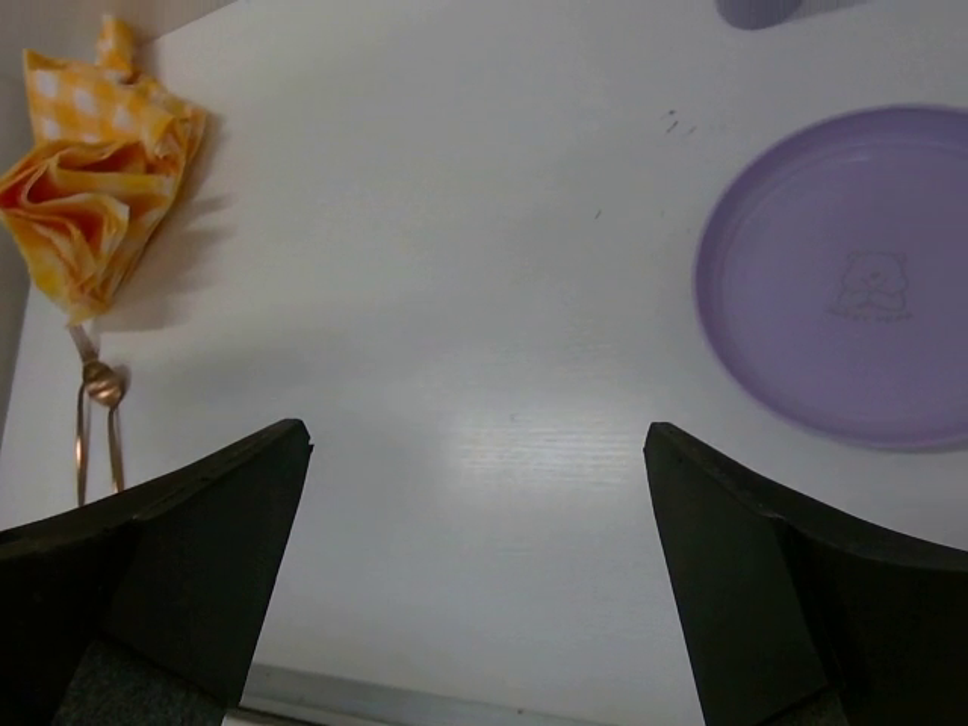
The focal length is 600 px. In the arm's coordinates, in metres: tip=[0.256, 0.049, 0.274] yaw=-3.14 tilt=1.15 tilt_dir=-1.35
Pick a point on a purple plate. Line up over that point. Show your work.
Purple plate: pixel (832, 265)
Where the gripper would land: (670, 473)
Offset right in the image ≈ 0.104 m
Offset up in the image ≈ 0.123 m
Image right, in the arm's axes = (cos(yaw), sin(yaw)) = (cos(-3.14), sin(-3.14)) = (-1.000, -0.002)
Image up, in the arm's axes = (-sin(yaw), cos(yaw)) = (0.002, -1.000)
Move = offset right · image right + offset up · image up = 0.104 · (-1.000, -0.002) + 0.123 · (0.002, -1.000) = (-0.104, -0.123) m
Target = tip + move = (0.256, 0.049) + (-0.104, -0.123) = (0.152, -0.074) m
Length of the move = √((-0.104)² + (-0.123)²) = 0.161 m
Lined up before moving (within 0.02 m)? 0.161 ≥ 0.02, so no
